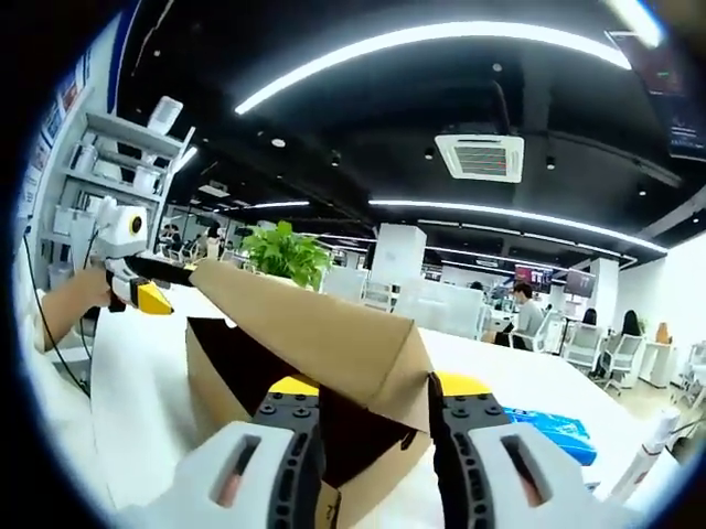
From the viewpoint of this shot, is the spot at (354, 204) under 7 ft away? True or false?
False.
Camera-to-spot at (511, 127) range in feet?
5.8 ft.
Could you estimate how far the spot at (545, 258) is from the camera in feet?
14.1 ft.
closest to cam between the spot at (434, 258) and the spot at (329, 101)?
The spot at (329, 101).
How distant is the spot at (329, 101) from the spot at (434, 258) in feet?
12.1 ft.
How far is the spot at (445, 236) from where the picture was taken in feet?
15.9 ft.
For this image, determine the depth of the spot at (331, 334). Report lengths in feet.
0.3 ft.
